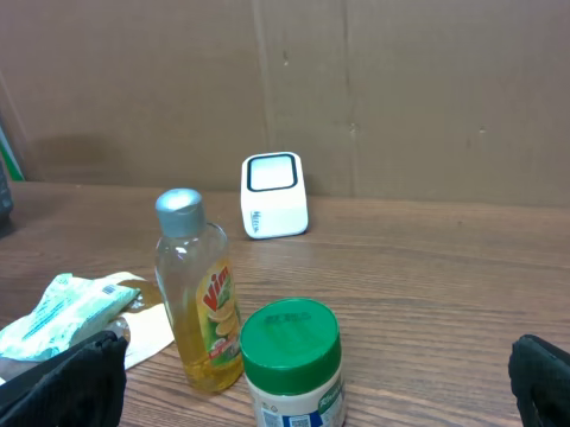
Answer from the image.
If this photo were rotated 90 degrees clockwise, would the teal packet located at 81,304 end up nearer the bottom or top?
top
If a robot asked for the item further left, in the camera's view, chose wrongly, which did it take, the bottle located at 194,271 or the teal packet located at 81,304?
the bottle
